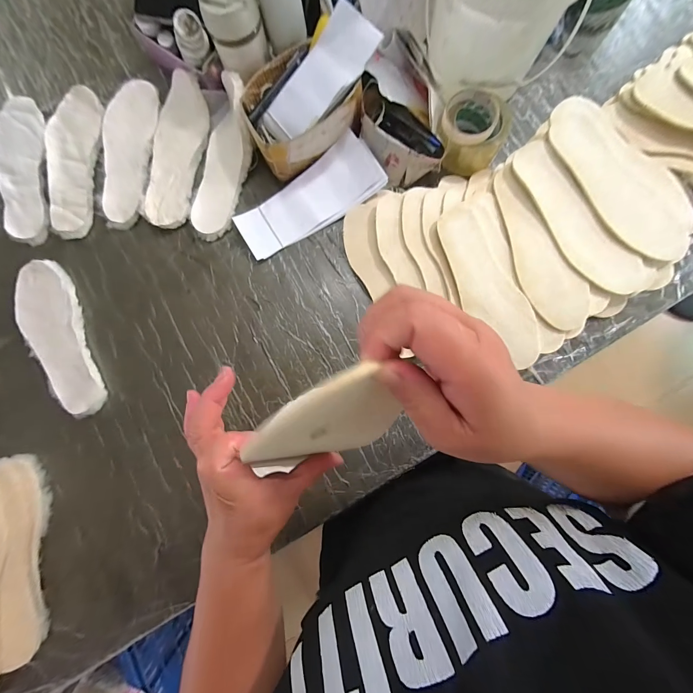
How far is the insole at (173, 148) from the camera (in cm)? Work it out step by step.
Edges: (193, 75), (154, 226)
Real size ~ 28.2 cm
Size in the image = sqrt((193 - 154)**2 + (226 - 75)**2) = 156 px
Focal length ~ 300 px
Depth = focal length * real size / size in the image = 300 * 28.2 / 156 = 54.2 cm
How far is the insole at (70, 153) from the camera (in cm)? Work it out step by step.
Edges: (79, 84), (64, 239)
Real size ~ 28.5 cm
Size in the image = sqrt((79 - 64)**2 + (239 - 84)**2) = 156 px
Depth = focal length * real size / size in the image = 300 * 28.5 / 156 = 54.8 cm
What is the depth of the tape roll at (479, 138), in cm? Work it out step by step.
Edges: (469, 89), (469, 177)
Real size ~ 15.0 cm
Size in the image = 177 - 89 = 88 px
Depth = focal length * real size / size in the image = 300 * 15.0 / 88 = 51.1 cm
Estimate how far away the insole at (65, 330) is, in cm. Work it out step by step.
Edges: (31, 260), (81, 418)
Real size ~ 28.4 cm
Size in the image = sqrt((81 - 31)**2 + (418 - 260)**2) = 166 px
Depth = focal length * real size / size in the image = 300 * 28.4 / 166 = 51.3 cm
